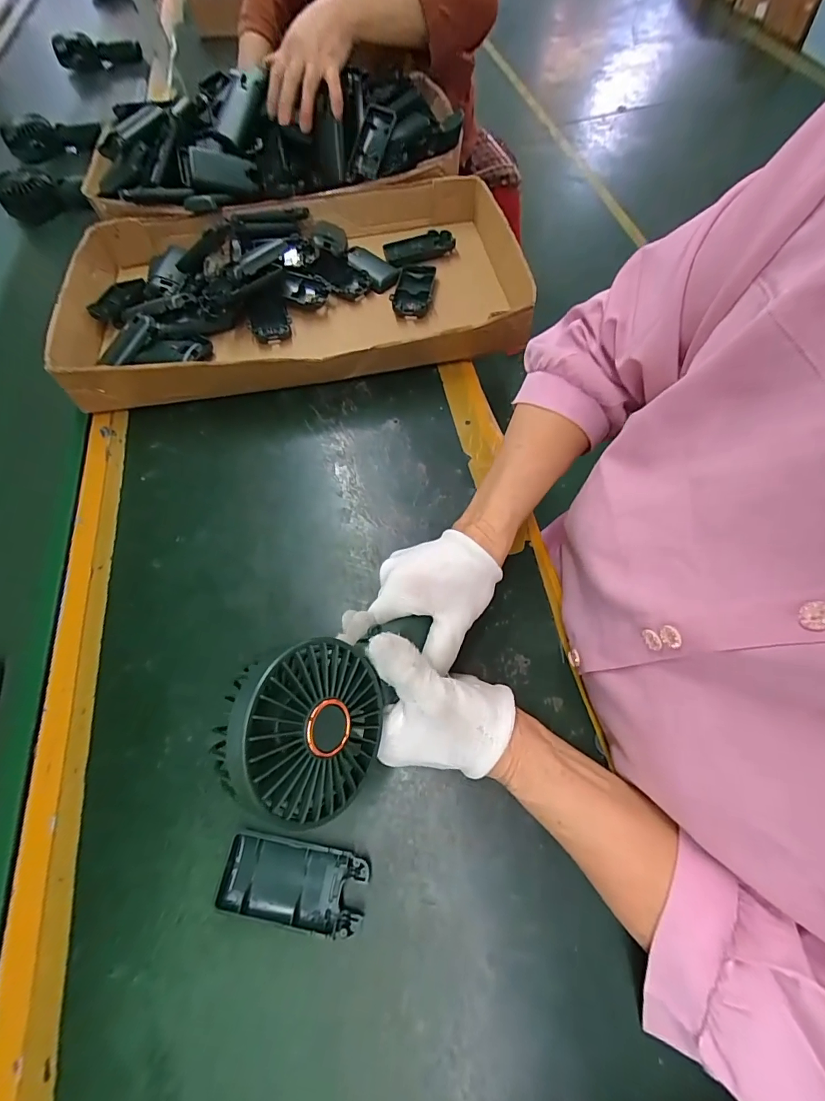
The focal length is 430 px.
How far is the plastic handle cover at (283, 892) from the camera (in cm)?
27.9
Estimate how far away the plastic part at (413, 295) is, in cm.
54.9
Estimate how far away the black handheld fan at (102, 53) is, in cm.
98.8
